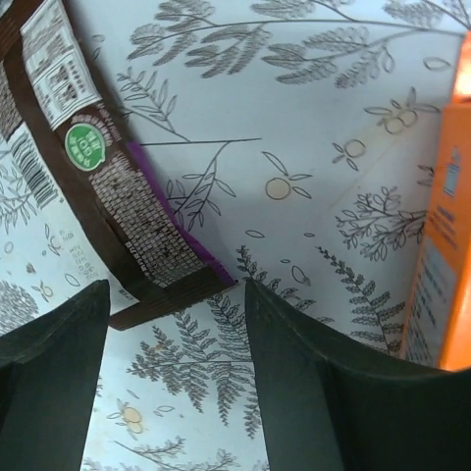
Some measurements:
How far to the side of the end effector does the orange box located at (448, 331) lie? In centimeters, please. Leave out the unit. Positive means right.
6.6
